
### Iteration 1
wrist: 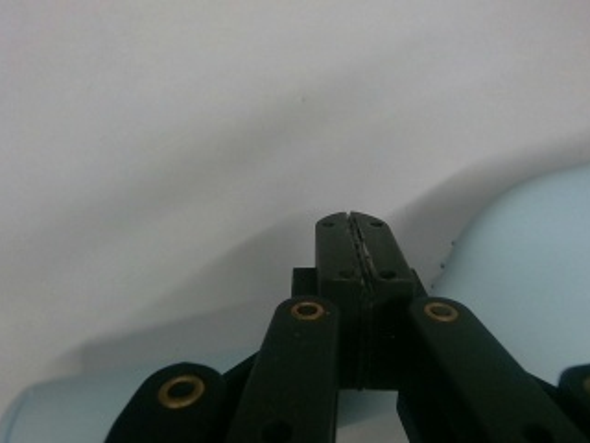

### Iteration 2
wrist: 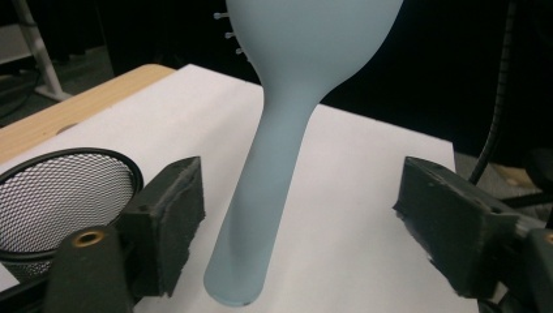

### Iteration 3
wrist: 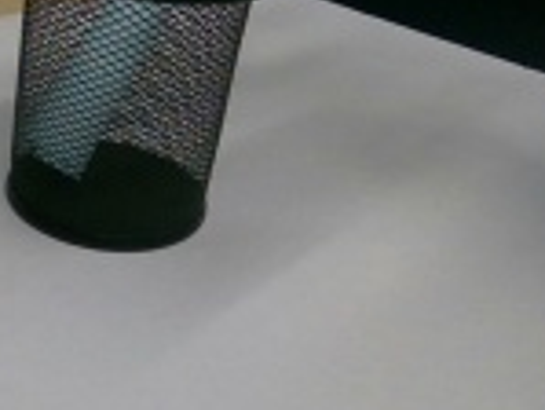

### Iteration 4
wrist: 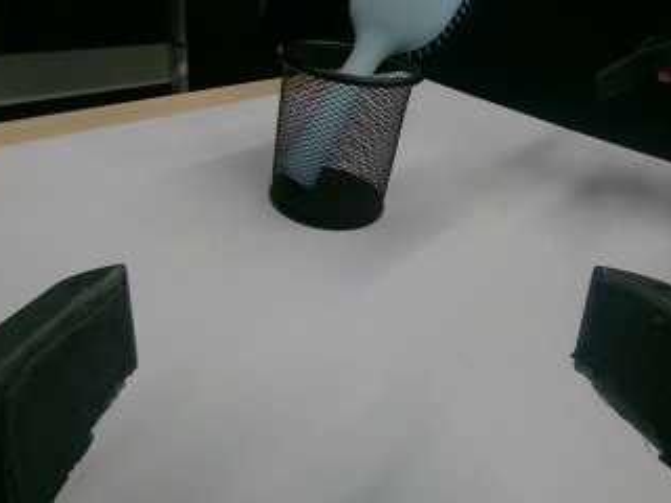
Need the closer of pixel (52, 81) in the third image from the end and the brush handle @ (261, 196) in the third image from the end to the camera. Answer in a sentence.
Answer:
The brush handle @ (261, 196) in the third image from the end sits closer.
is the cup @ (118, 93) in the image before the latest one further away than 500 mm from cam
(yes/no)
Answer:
no
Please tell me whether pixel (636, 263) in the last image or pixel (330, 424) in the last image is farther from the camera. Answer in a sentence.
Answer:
Pixel (636, 263) in the last image is more distant.
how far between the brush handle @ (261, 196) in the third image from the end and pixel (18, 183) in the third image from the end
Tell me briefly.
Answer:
Around 174 mm, point to point.
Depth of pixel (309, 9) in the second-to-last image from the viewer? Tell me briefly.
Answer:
Roughly 644 mm.
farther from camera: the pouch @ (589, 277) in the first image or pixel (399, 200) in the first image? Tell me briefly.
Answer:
Farther: pixel (399, 200) in the first image
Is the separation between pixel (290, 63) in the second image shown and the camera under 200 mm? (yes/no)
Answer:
yes
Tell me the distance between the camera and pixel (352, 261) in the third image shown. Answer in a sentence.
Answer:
The depth is 337 mm.
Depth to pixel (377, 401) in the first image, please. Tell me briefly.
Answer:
About 94 mm from the camera.
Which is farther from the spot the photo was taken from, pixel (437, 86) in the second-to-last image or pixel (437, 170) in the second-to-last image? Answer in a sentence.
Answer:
Pixel (437, 86) in the second-to-last image is the farther one.
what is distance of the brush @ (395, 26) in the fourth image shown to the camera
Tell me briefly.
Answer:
About 271 mm.
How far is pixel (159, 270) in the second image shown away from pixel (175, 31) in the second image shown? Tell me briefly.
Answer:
~1476 mm
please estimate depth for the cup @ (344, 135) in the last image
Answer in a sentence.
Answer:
I'd say 266 mm.
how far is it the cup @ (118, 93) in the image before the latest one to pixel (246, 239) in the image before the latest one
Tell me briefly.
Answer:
Around 91 mm.
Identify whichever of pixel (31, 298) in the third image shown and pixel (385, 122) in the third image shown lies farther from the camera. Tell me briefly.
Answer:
Pixel (385, 122) in the third image shown, by depth.
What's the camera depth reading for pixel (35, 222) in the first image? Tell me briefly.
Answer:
140 mm.
